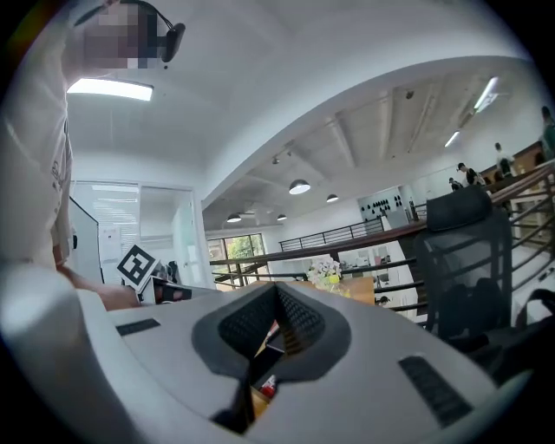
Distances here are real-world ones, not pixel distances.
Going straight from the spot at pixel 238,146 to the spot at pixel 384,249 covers 6.24 meters.
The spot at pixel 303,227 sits 7.23 meters from the camera.
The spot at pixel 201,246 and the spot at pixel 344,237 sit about 6.28 meters from each other.
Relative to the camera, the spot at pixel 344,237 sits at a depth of 6.21 meters.
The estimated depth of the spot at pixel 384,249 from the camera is 4.56 meters.
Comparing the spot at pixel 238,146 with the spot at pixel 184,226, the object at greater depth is the spot at pixel 184,226.
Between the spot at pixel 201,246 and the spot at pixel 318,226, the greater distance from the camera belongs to the spot at pixel 318,226.
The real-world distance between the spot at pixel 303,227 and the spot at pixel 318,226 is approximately 0.87 meters.
